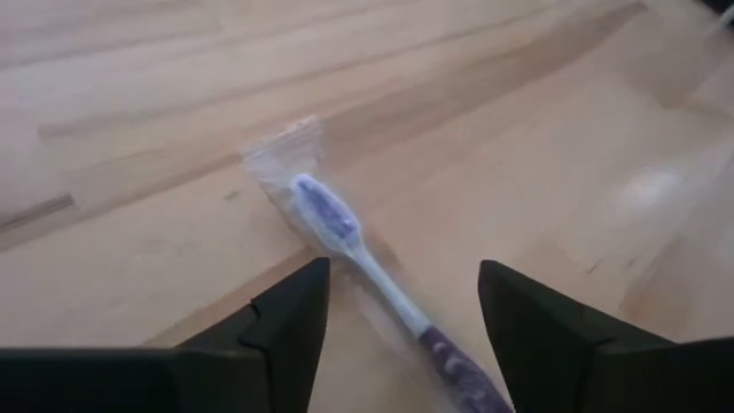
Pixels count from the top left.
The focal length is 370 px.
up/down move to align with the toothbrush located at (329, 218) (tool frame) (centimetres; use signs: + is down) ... -1.2
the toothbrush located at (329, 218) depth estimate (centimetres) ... 11.9
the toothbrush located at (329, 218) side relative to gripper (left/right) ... left
